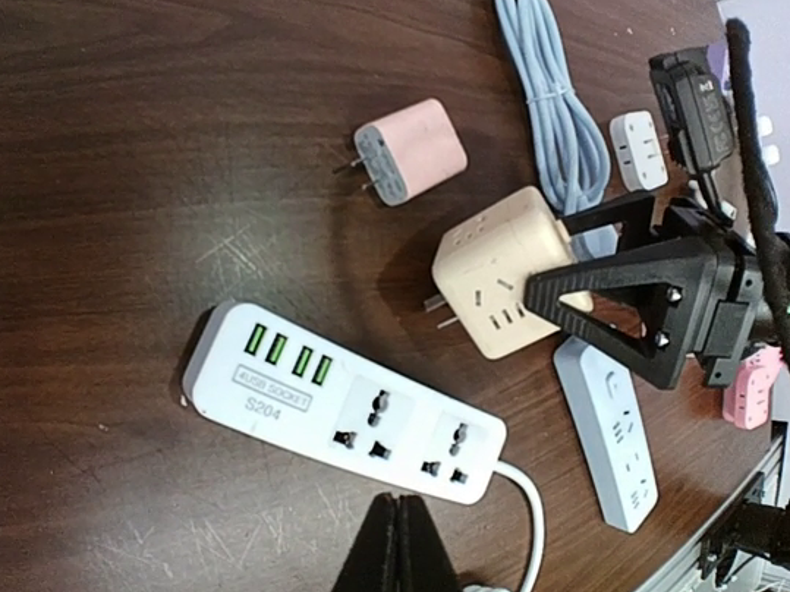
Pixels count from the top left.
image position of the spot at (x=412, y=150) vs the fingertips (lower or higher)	higher
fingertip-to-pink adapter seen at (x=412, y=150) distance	7 inches
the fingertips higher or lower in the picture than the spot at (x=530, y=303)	lower
